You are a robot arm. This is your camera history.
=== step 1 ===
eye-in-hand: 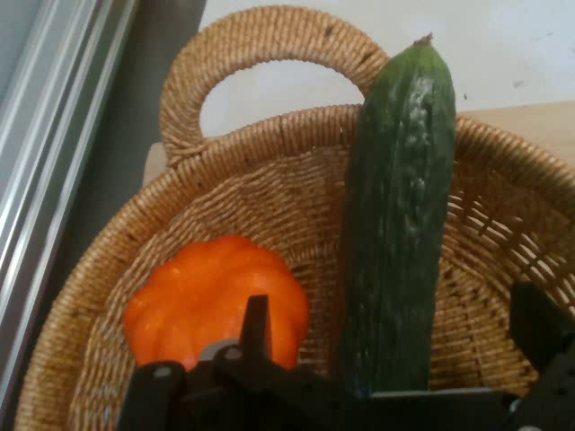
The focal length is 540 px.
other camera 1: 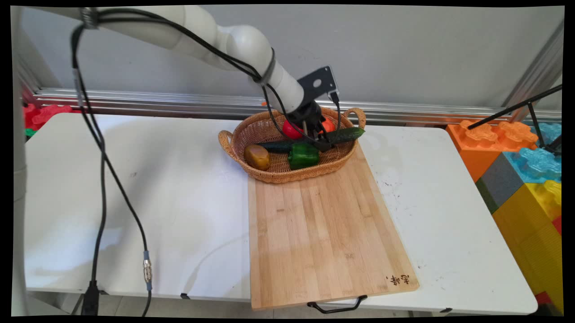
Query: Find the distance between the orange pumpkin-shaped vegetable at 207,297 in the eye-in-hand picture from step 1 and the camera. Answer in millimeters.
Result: 227
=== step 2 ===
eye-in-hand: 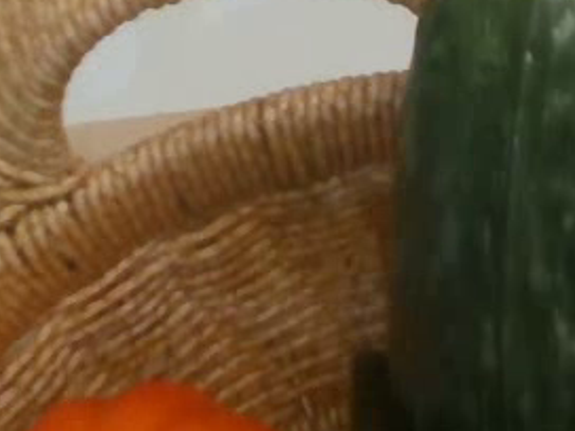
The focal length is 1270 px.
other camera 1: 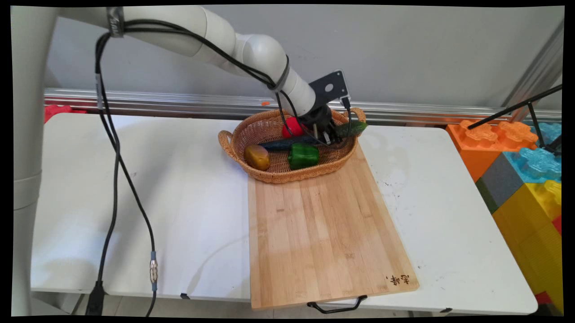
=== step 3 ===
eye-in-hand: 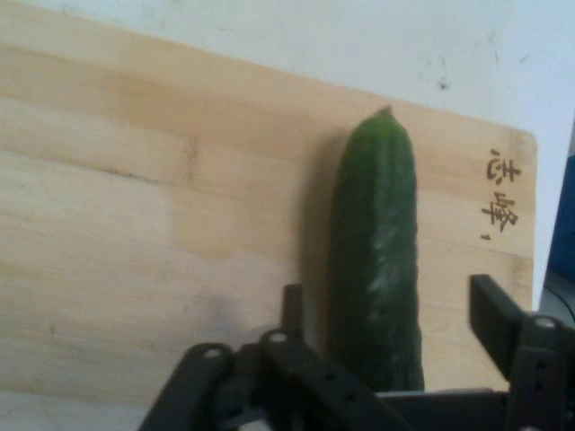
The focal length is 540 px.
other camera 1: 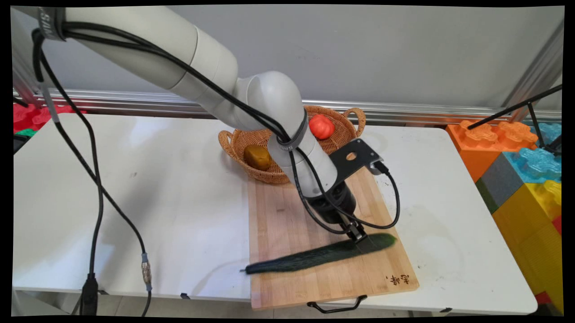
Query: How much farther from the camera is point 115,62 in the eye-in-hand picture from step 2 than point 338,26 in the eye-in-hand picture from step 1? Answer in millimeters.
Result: 150
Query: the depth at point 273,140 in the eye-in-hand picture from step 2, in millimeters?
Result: 231
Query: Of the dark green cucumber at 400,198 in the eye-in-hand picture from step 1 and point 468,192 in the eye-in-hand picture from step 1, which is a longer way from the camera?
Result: point 468,192 in the eye-in-hand picture from step 1
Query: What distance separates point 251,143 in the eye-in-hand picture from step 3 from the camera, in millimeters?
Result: 254
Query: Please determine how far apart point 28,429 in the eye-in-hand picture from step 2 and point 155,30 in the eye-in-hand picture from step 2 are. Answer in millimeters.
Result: 132
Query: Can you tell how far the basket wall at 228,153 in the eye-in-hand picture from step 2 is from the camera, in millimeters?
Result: 233
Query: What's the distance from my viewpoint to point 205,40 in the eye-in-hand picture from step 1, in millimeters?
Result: 211
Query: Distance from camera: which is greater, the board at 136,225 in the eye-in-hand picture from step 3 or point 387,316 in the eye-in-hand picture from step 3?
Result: board at 136,225 in the eye-in-hand picture from step 3
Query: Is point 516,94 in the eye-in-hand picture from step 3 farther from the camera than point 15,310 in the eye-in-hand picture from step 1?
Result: no
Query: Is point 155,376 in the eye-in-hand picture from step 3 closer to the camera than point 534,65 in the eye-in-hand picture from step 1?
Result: yes
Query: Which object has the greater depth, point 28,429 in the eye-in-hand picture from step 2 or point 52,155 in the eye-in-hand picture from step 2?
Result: point 28,429 in the eye-in-hand picture from step 2
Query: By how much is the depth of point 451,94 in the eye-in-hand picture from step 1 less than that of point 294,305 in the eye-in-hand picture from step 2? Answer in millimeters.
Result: 75
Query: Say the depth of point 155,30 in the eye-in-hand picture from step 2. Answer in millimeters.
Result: 354
